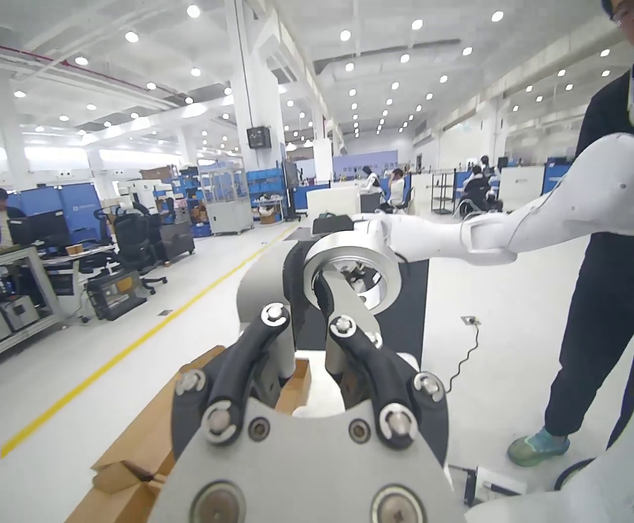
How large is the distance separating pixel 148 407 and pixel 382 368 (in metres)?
0.81

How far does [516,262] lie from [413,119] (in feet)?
19.66

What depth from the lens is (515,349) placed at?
1573mm

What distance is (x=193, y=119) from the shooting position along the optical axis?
7073mm

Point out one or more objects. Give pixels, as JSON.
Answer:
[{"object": "shiny ring", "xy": [356, 245]}]

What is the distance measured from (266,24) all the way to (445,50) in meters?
4.37

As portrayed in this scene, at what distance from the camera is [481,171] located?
5.05m

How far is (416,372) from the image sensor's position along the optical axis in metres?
0.08

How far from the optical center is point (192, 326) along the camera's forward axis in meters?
2.28

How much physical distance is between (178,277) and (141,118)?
20.698 feet

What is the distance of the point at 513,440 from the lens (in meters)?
1.02

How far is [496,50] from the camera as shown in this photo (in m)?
5.32

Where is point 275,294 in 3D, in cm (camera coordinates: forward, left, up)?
(9.5, 1.4, -1.2)

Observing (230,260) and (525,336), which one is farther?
(230,260)

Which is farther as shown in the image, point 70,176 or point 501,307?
point 70,176

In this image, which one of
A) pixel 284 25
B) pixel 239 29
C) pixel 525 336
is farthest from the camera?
pixel 284 25

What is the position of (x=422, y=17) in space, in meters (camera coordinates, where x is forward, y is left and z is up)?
(4.674, -2.453, 5.353)

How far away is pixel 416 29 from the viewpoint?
16.409 feet
